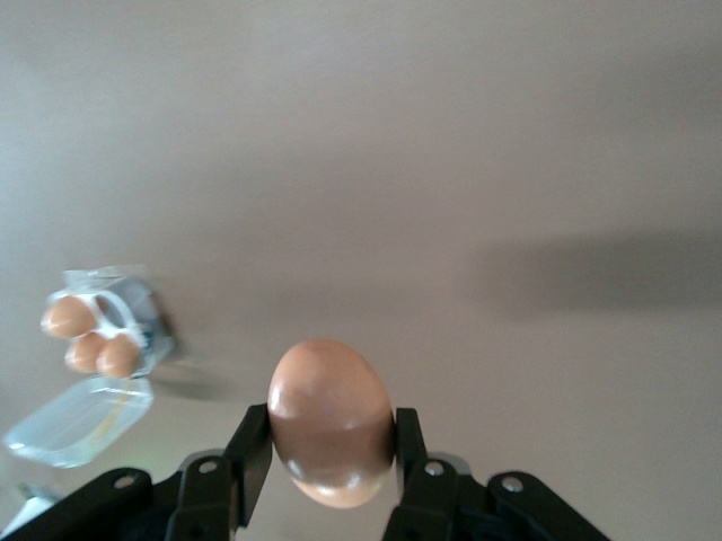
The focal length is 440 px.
Which is farther away in this picture, the surface at (119, 373) or the egg near (329, 420)?
Answer: the surface at (119, 373)
For this image, determine the depth of the surface at (291, 206). A rough figure will do.
Answer: approximately 32cm
How far back from the lens is the box near (102, 329)? A rough figure will do.
Answer: approximately 43cm
Estimate the camera's range to the surface at (448, 517). A rough figure will do.
Answer: approximately 9cm
Report the point-to-point distance between the box near (102, 329) and the egg near (329, 420). A rough figure will do.
Answer: approximately 37cm
the surface at (223, 347) further from lens than the surface at (176, 140)
Answer yes or no.
Answer: yes
camera to the surface at (621, 422) distance pls
A rough figure will do.
Answer: approximately 30cm
